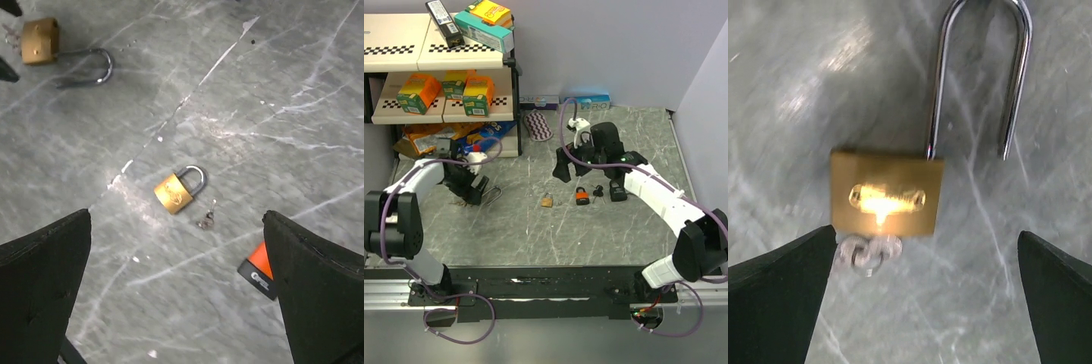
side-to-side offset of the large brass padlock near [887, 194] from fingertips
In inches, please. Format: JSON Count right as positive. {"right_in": -0.8}
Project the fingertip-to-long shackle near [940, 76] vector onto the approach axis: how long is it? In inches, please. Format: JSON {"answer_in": 2.5}
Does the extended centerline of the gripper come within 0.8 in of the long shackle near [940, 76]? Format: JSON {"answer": false}
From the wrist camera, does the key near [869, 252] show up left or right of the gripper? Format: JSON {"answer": "left"}
